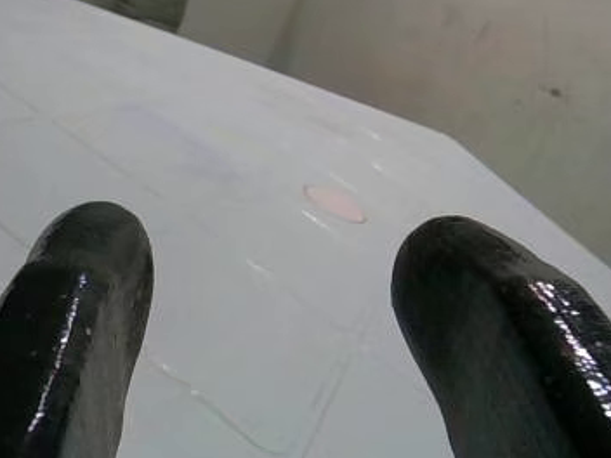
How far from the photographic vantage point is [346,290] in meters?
0.398

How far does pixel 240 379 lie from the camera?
27.5cm

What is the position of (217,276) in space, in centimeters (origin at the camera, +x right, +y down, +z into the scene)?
(-4.2, 2.3, 34.1)

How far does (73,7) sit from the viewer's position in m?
0.719

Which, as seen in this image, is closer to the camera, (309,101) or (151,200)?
(151,200)

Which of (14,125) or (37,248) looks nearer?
(37,248)

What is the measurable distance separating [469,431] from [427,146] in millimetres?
802

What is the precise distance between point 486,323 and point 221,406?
0.615ft

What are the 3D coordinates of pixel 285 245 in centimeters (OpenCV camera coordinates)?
(-1.2, 1.0, 41.4)

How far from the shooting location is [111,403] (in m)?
0.078

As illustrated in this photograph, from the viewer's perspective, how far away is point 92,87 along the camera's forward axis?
20.09 inches

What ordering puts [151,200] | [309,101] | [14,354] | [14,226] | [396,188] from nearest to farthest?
[14,354], [14,226], [151,200], [396,188], [309,101]

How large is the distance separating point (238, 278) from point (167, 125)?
8.02 inches

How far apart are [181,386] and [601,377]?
203 millimetres

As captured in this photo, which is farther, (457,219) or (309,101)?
(309,101)

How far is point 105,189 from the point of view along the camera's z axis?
0.367 meters

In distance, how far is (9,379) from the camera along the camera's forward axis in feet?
0.197

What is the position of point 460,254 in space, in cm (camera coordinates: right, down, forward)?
(1.9, 0.3, 9.2)

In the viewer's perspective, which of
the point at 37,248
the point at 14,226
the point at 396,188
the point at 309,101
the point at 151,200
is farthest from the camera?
the point at 309,101

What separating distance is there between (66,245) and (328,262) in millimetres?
340

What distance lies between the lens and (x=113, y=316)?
0.252 feet

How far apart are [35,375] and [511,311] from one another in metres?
0.049

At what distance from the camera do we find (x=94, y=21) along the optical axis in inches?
27.87
